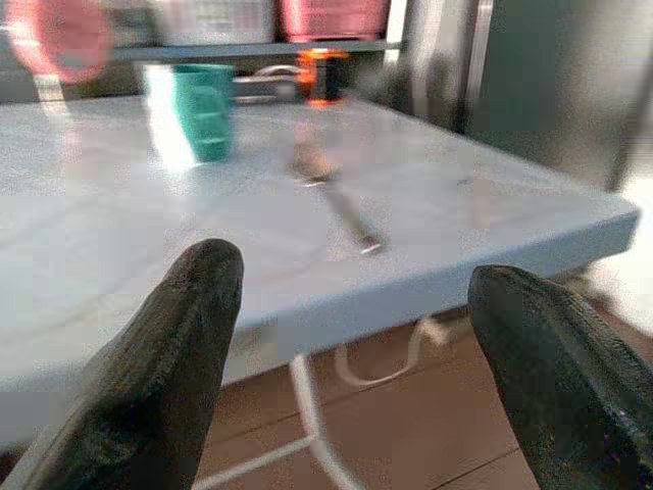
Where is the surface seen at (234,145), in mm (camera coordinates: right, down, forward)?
(-117, -121, 507)

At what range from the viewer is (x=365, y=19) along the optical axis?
952 mm

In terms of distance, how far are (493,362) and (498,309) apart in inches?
0.46

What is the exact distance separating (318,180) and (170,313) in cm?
34.5

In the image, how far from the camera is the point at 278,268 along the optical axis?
27.1cm

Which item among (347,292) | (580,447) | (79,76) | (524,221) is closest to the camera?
(580,447)

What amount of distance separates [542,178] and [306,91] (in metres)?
0.481

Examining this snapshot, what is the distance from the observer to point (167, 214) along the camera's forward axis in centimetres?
33.7

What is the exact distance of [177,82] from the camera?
0.397m

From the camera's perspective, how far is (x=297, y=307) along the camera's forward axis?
10.03 inches

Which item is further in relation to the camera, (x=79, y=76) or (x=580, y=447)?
(x=79, y=76)

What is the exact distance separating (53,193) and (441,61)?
32.61 inches

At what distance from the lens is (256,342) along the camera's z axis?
0.253 meters

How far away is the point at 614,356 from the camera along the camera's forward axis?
0.063 m

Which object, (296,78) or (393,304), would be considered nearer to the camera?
(393,304)

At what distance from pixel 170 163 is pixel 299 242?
0.229m

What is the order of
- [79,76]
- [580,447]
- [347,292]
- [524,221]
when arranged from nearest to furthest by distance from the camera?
1. [580,447]
2. [347,292]
3. [524,221]
4. [79,76]

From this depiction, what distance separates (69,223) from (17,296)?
0.322 ft

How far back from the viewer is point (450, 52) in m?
0.895

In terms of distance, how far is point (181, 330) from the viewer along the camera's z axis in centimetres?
6.7

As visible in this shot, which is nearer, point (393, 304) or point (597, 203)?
point (393, 304)

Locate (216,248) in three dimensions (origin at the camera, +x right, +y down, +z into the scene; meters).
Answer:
(-0.025, 0.001, 0.093)

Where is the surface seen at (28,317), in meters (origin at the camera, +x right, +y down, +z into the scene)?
(-0.165, 0.041, 0.224)
